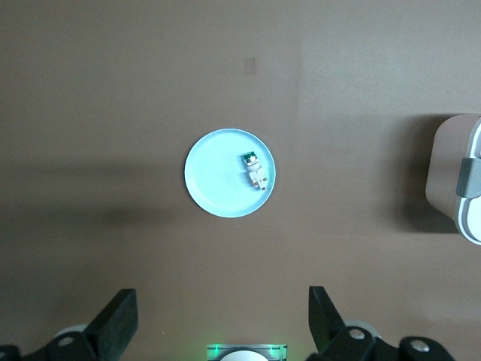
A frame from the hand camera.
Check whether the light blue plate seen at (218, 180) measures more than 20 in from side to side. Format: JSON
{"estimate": false}
